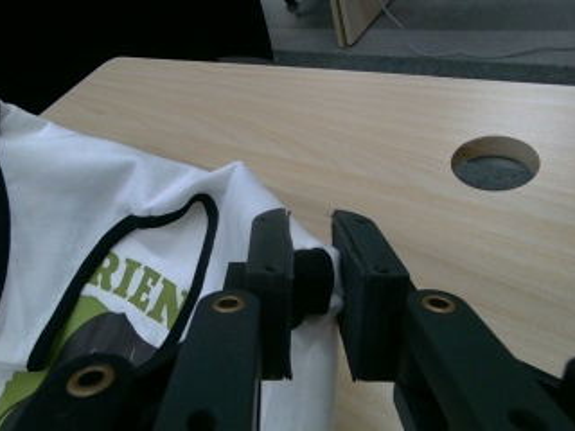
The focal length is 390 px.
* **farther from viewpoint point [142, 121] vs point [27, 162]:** point [142, 121]
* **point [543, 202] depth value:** 22.7 cm
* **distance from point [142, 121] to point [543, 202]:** 37.3 cm
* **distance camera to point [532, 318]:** 19.0 cm
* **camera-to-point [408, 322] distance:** 7.1 cm
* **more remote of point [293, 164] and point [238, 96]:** point [238, 96]
